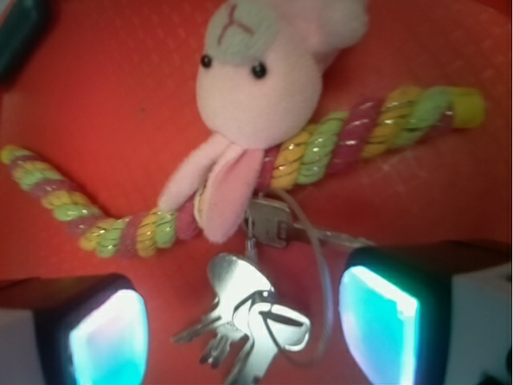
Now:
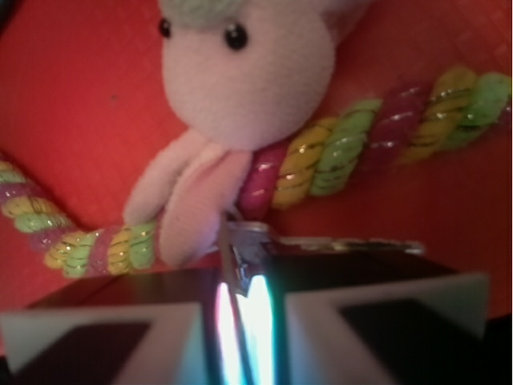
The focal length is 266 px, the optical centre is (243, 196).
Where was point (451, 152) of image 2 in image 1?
[407, 150]
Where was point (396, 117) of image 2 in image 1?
[356, 123]
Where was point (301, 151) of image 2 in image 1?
[290, 148]
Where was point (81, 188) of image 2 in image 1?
[111, 184]
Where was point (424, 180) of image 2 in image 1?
[386, 172]
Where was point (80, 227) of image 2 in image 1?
[110, 216]
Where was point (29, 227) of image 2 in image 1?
[67, 215]
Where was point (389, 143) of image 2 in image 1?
[352, 142]
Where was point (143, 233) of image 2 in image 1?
[168, 215]
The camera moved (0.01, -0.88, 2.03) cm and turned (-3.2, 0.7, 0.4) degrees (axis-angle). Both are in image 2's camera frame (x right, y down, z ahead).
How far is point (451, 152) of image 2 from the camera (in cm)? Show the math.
Same point in image 1: (407, 150)
Lens distortion: too large to triangulate
Estimated depth ~ 6.1 cm
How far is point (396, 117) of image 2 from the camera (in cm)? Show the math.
Same point in image 1: (356, 123)
Lens distortion: small
Corrected for the turn = (356, 123) rotated by (3.2, -0.7, -0.4) degrees = (354, 106)
Shift in x = 354 - 396 = -42 px
Pixels from centre = 354 - 243 = 111 px
Depth = (focal length * move right - pixels from centre * move ahead) / shift = (266 * 0.01 - 111 * 2.03) / (-42) = (2.66 - 225.33) / (-42) = -222.67 / (-42) = 5.3 cm
